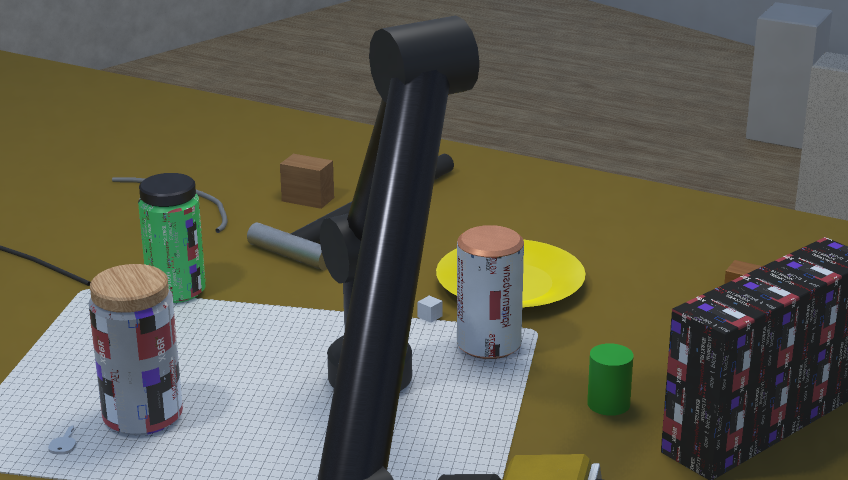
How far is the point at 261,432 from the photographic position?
1375mm

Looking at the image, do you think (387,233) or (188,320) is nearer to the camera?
(387,233)

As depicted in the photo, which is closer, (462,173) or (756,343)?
(756,343)

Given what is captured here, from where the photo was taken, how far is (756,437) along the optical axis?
4.363 feet

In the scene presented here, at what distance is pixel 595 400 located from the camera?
1401 millimetres

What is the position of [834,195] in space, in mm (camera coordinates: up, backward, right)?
(99, -3282, 911)

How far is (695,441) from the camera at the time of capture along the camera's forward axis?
1305 mm

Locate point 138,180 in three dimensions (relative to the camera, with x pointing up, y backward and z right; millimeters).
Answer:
(76, -1889, -364)

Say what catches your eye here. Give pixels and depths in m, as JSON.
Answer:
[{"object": "jar", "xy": [135, 349], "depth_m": 1.326}, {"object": "can", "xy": [489, 291], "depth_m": 1.453}]

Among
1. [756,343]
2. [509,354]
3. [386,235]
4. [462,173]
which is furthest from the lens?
[462,173]

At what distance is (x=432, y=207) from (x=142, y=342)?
1.894ft

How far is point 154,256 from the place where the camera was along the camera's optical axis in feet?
5.163

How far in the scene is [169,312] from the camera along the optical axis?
4.392ft

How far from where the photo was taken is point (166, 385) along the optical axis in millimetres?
1358

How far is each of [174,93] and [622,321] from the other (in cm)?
90.0

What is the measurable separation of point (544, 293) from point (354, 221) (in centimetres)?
33.7

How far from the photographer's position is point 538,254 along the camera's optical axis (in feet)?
5.512

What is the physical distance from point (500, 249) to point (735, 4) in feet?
12.599
